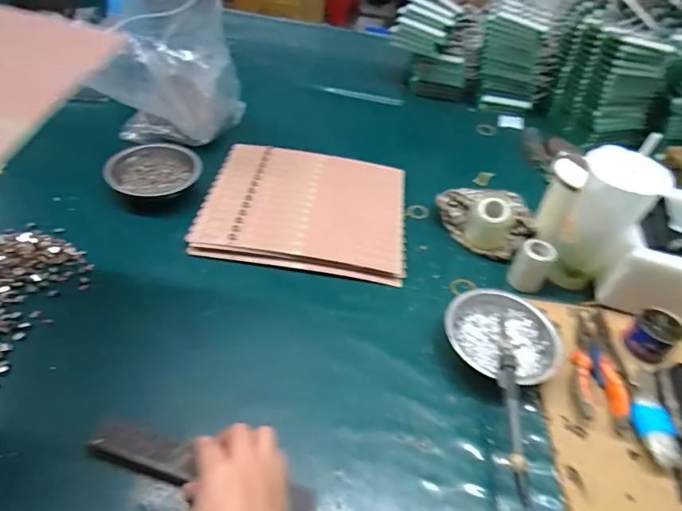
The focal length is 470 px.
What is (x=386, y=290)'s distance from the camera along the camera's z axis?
605 millimetres

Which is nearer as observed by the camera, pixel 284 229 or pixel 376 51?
pixel 284 229

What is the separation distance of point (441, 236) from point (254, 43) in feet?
2.227

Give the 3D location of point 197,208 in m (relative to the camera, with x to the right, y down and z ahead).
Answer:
(-0.201, -0.067, 0.656)

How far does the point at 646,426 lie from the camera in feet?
1.566

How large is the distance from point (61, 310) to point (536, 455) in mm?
532

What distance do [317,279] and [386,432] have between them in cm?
21.2

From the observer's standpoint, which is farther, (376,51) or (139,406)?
(376,51)

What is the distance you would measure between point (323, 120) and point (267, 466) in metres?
0.760

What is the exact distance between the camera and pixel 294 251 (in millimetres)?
615

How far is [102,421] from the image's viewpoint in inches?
16.94

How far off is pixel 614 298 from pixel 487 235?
18.3 cm

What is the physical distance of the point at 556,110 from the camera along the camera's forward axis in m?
0.972

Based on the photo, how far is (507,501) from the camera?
440 millimetres

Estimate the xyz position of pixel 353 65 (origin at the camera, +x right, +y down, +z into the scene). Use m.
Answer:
(0.027, -0.419, 1.027)

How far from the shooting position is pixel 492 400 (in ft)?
1.695

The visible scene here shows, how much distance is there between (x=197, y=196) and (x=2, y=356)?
11.82 inches

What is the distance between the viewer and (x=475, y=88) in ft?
3.321

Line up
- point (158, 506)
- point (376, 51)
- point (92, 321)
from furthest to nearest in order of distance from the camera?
point (376, 51) → point (92, 321) → point (158, 506)

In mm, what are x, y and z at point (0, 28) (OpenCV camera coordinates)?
(-294, -197, 402)

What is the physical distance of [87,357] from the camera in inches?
18.93

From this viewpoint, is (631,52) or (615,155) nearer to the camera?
(615,155)

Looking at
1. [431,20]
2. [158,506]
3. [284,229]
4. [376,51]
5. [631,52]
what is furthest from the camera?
[376,51]
